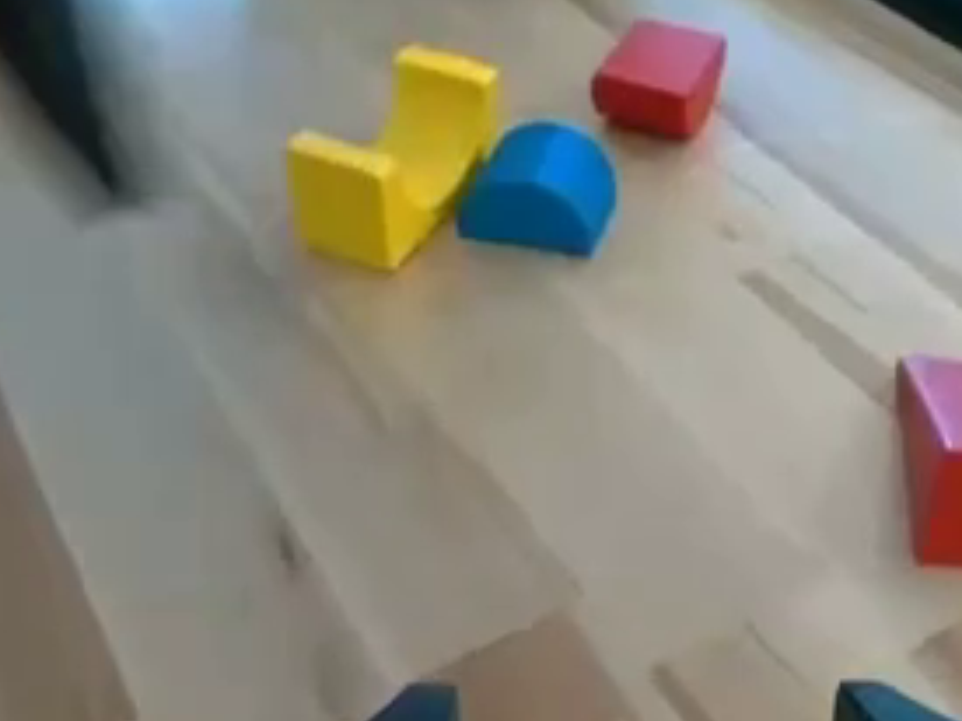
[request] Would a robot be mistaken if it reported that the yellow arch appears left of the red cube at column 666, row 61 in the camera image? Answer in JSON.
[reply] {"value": "no"}
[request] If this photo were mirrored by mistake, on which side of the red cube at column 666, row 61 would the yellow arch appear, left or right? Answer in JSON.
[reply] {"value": "right"}
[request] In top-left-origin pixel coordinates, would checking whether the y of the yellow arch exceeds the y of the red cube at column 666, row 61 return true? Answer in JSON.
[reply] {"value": "yes"}
